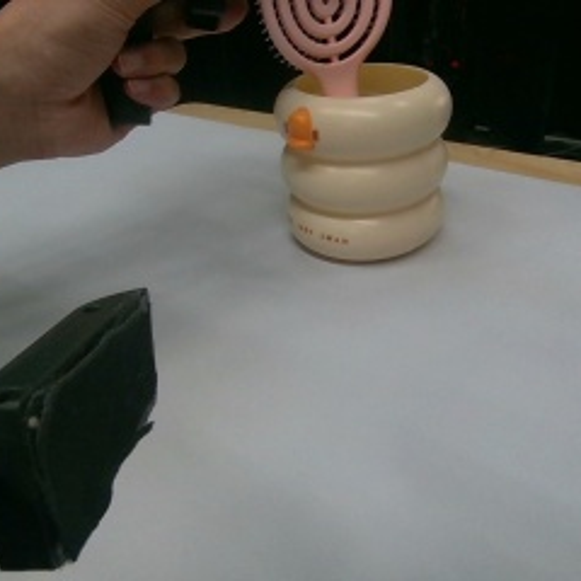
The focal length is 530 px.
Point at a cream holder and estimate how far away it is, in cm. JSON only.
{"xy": [366, 151], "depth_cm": 28.2}
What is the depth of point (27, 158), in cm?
25.3
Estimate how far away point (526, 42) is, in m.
1.59
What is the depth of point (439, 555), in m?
0.17
